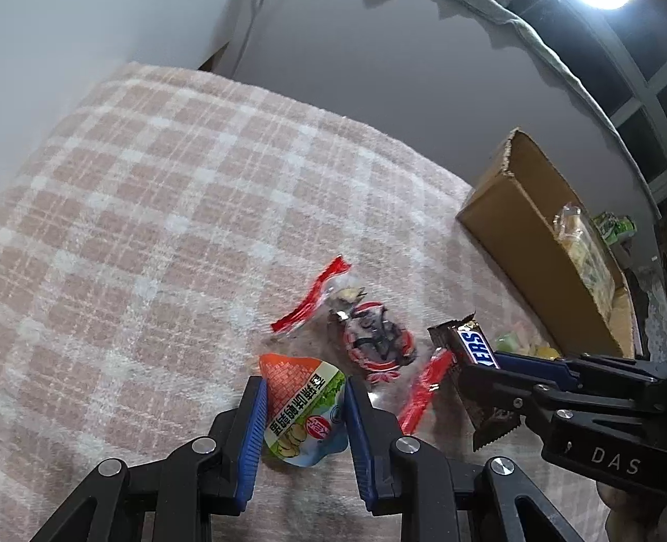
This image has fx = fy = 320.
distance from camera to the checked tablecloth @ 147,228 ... 14 cm
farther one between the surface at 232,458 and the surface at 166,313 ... the surface at 166,313
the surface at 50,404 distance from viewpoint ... 8 cm
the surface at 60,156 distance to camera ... 13 cm
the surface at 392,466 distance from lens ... 7 cm
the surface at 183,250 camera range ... 14 cm
